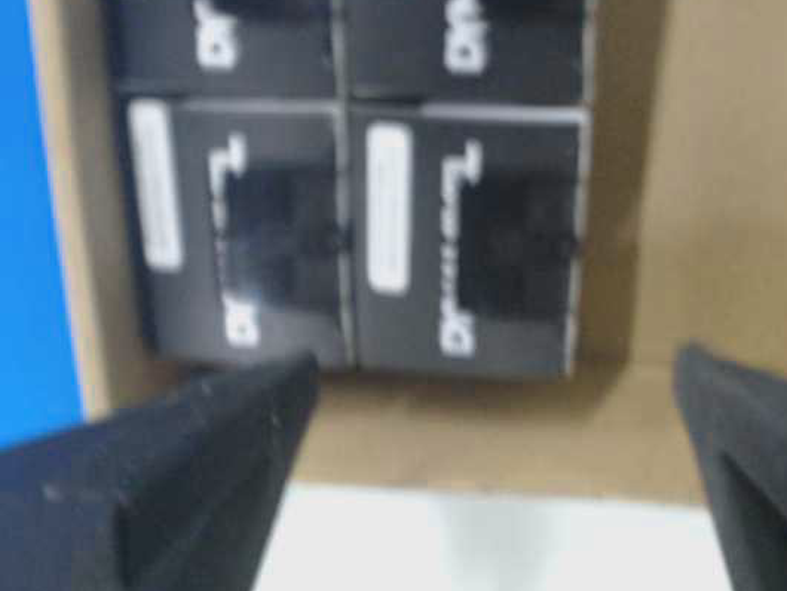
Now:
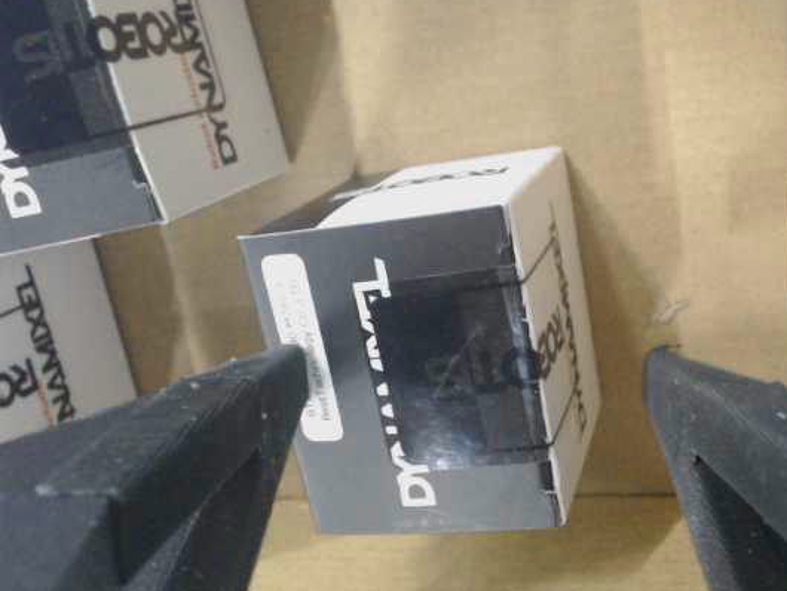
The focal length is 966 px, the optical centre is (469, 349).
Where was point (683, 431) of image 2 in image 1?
moved
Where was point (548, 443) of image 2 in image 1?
moved
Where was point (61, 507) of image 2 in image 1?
on the gripper
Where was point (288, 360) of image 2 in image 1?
on the gripper
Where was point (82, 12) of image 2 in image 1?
out of view
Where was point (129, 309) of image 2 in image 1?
hidden
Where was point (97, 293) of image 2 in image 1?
hidden
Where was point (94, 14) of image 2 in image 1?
out of view
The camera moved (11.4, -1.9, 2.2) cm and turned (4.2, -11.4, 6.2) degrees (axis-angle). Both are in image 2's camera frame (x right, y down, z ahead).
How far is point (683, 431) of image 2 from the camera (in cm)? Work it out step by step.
Match in image 1: it moved, so can't triangulate
Estimated depth: about 14.4 cm
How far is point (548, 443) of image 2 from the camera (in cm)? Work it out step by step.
Match in image 1: it moved, so can't triangulate
Estimated depth: about 16.3 cm
